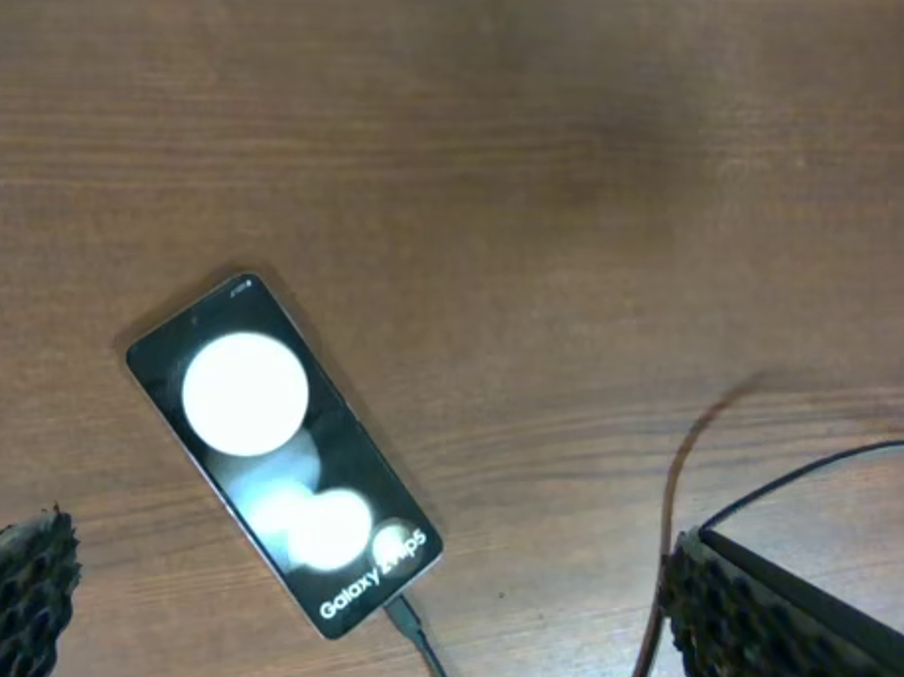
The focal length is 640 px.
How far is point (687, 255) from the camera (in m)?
0.359
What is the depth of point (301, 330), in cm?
30.7
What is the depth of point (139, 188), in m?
0.296
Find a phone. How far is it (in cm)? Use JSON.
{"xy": [279, 451], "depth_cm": 29.3}
